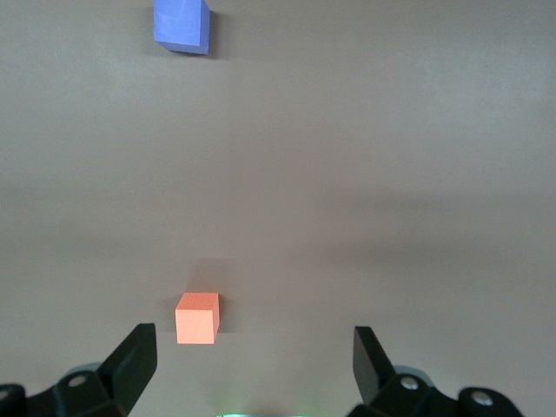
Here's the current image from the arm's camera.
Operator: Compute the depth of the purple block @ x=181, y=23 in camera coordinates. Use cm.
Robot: approximately 42.9 centimeters
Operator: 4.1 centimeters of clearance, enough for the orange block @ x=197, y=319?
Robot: no
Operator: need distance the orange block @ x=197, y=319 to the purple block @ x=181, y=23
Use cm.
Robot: approximately 43.3 centimeters
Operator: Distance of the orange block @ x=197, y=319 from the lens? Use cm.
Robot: approximately 54.3 centimeters
